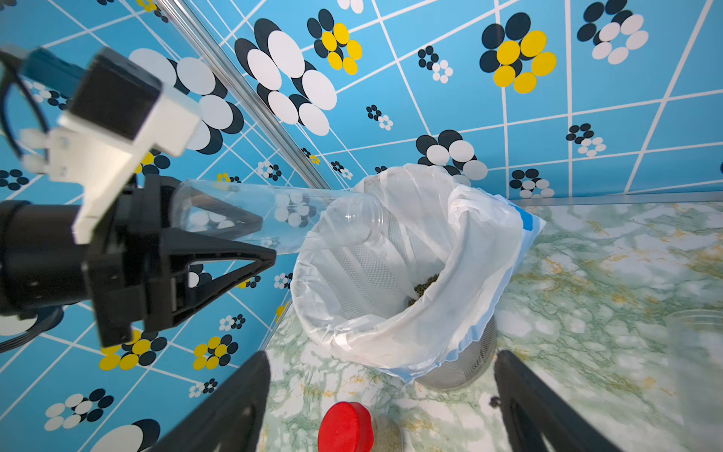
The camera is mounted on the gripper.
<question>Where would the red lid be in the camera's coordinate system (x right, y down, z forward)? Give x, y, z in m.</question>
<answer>(-0.039, 0.249, 0.318)</answer>
